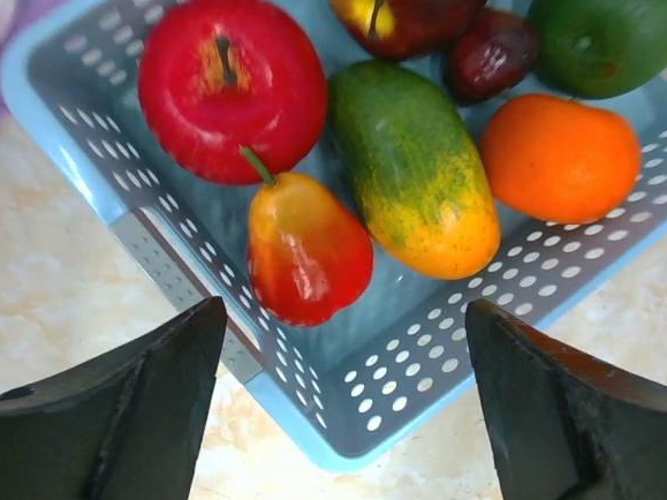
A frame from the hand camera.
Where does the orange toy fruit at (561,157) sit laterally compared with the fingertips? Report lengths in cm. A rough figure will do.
10 cm right.

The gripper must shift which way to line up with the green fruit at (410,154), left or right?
Right, as far as I can tell.

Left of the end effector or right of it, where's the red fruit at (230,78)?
The answer is left.

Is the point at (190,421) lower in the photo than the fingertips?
Yes.

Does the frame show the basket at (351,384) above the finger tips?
No.

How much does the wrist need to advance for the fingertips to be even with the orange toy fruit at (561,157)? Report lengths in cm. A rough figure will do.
The orange toy fruit at (561,157): 8 cm.

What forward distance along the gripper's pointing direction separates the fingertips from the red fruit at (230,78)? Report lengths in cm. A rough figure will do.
Around 8 cm to go.

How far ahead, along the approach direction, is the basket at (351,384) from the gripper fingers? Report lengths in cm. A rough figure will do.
2 cm forward.

